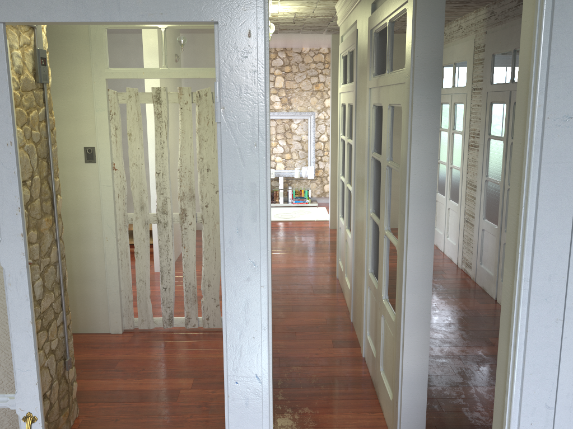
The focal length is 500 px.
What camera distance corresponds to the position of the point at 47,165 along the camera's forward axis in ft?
9.17

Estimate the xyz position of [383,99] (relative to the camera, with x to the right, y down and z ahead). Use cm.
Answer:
(61, -72, 307)

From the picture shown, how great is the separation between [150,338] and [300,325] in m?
1.31

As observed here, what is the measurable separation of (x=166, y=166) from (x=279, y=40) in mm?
4768

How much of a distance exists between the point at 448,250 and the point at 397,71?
4.19 metres

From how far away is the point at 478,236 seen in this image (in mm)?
5465

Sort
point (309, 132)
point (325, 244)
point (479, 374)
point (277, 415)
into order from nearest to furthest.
point (277, 415), point (479, 374), point (325, 244), point (309, 132)

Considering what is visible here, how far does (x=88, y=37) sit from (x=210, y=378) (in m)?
2.79

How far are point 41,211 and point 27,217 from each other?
16cm

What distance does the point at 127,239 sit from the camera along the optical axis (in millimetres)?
4256

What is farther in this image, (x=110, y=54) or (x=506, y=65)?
(x=110, y=54)

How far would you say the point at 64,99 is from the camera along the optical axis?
396 centimetres

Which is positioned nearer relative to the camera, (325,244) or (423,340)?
(423,340)

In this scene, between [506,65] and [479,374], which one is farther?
[506,65]

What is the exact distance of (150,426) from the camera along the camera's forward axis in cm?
316

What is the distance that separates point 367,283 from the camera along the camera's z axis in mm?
3763

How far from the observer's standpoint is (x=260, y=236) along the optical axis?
1309 millimetres

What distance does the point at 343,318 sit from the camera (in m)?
4.67

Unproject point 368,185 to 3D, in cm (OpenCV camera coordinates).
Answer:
(61, -21, 365)

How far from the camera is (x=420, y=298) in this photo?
8.61ft

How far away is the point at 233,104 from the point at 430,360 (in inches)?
130

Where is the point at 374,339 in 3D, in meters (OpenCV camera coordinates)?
(0.63, 0.88, 3.57)

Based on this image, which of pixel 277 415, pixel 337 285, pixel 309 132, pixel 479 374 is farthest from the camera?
pixel 309 132
